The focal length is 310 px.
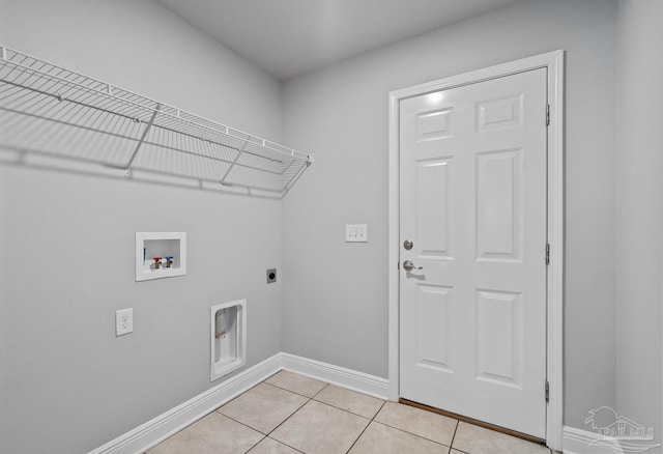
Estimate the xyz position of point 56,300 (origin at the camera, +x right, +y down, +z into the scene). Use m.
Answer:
(-1.16, 0.31, 1.30)

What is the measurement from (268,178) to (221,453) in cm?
174

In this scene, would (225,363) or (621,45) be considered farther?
(225,363)

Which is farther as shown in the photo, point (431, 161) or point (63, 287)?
point (431, 161)

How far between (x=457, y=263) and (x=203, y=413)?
5.80ft

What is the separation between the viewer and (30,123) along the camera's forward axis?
1.23 m

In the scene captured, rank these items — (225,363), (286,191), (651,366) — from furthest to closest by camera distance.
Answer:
(286,191), (225,363), (651,366)

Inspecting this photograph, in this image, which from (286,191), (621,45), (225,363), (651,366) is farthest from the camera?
(286,191)

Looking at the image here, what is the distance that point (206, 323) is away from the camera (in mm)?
1928

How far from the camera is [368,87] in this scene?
214 centimetres

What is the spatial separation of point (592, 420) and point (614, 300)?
0.60 meters

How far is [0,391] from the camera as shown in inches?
45.4

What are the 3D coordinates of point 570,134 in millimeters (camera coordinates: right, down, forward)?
(1204, -467, 1550)

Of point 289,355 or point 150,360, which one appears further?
point 289,355

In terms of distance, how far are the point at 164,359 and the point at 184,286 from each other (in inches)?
15.7

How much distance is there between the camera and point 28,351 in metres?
1.22

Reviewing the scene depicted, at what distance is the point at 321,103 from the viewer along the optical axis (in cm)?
234

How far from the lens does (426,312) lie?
1.91 metres

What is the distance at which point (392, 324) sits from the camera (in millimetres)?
2010

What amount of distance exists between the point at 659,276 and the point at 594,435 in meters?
0.95

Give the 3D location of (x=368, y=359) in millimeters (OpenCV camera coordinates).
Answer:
(254, 914, 2127)

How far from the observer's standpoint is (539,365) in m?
1.61

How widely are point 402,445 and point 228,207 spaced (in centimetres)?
172
